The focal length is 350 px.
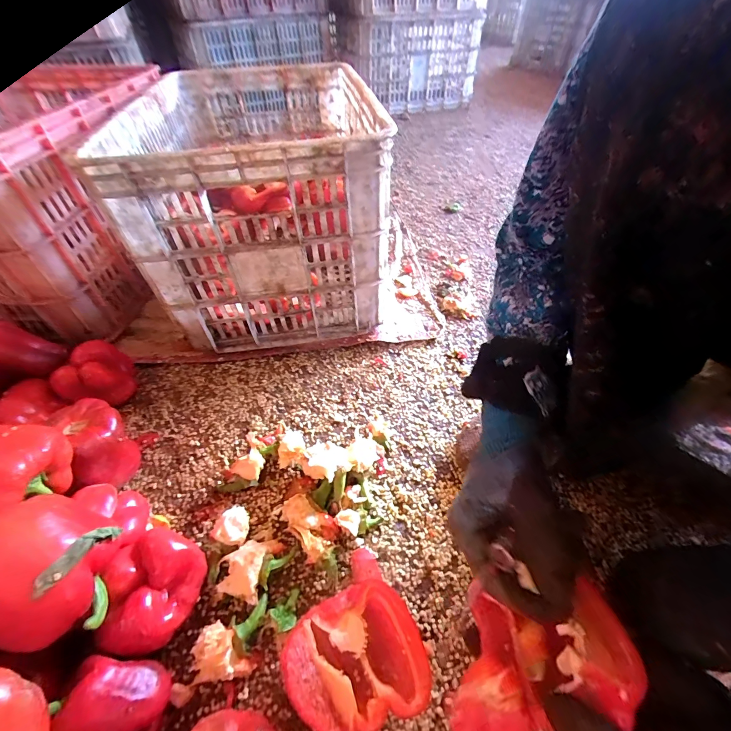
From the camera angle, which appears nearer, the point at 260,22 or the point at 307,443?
the point at 307,443

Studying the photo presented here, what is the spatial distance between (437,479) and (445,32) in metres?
1.673

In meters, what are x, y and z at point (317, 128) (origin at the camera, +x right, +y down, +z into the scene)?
(-0.111, -0.543, 0.798)

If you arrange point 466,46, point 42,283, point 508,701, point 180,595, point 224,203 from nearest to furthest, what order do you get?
point 508,701 < point 180,595 < point 42,283 < point 224,203 < point 466,46

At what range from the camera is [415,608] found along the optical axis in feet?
1.167

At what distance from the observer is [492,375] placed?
32.9 centimetres

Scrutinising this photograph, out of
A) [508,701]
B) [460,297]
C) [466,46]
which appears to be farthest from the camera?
[466,46]

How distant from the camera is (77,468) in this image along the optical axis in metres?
0.370

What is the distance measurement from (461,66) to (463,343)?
4.723ft

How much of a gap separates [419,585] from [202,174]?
0.492m

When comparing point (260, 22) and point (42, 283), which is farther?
point (260, 22)

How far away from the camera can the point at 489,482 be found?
259 millimetres

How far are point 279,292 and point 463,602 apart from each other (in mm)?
441

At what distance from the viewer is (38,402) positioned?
1.474ft

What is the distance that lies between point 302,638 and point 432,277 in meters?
0.611

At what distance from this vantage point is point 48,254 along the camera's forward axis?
1.543ft

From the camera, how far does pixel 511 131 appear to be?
1255mm

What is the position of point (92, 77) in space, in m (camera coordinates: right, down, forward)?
(-0.598, -0.631, 0.762)

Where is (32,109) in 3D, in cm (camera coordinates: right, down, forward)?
(-70.2, -54.0, 73.3)

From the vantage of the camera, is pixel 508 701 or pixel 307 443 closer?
pixel 508 701

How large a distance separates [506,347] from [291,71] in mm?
732

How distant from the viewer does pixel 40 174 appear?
453mm

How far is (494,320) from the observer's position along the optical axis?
347 millimetres
